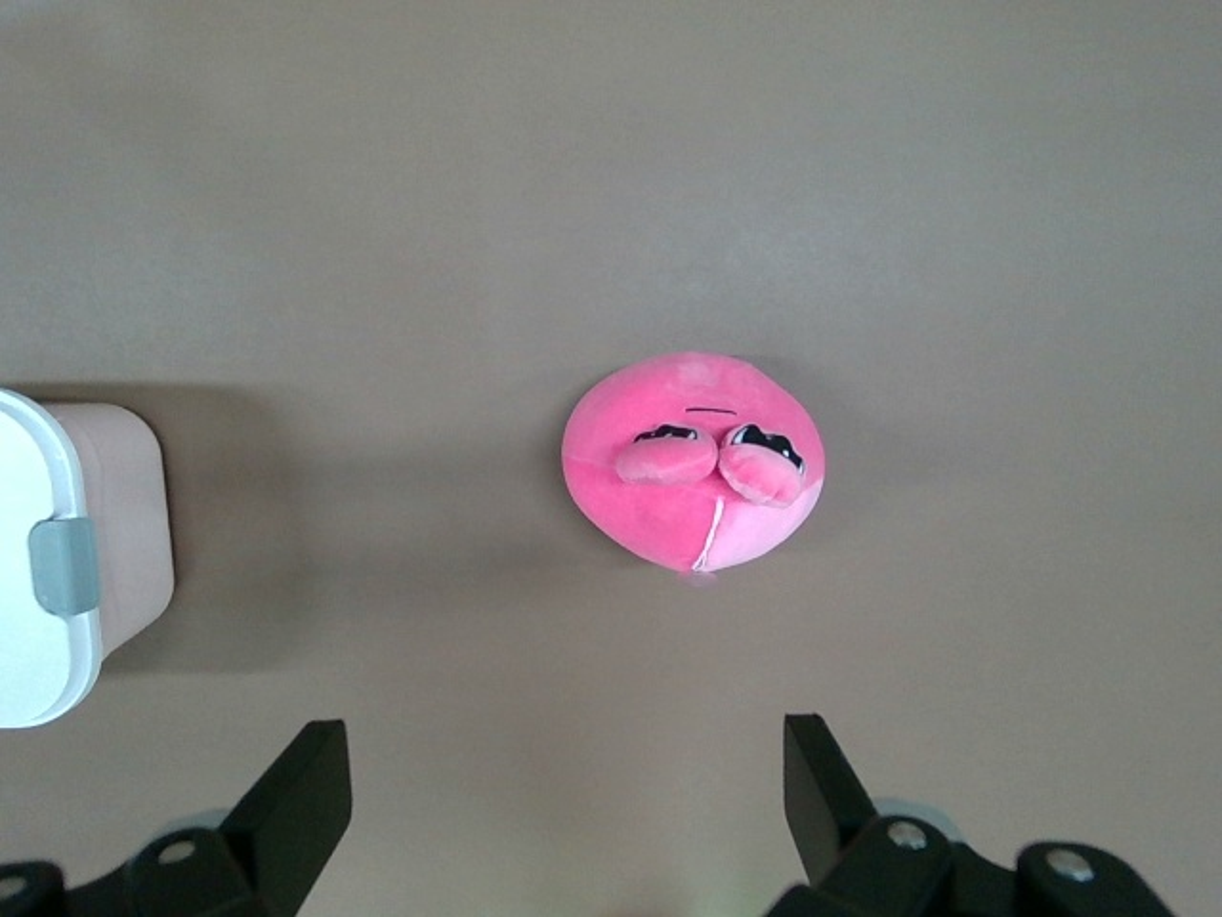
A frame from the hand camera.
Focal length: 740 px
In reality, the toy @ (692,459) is 17 cm wide.
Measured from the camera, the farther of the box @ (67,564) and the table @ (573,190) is the table.
